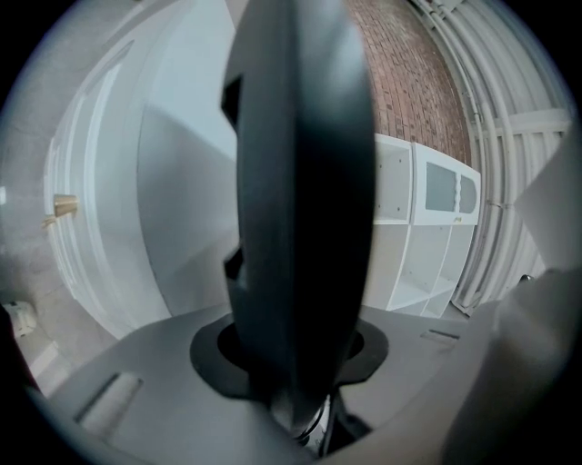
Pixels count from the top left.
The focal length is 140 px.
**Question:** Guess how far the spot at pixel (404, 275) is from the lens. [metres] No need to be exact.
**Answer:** 0.73 m

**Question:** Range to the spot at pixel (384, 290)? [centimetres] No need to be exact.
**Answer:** 54 cm

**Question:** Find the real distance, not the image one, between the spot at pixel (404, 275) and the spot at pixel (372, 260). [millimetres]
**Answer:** 351 mm

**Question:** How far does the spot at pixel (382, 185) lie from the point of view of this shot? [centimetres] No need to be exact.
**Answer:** 54 cm

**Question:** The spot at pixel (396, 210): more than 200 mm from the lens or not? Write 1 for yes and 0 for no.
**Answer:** 1

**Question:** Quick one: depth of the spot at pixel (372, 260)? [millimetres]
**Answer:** 658 mm

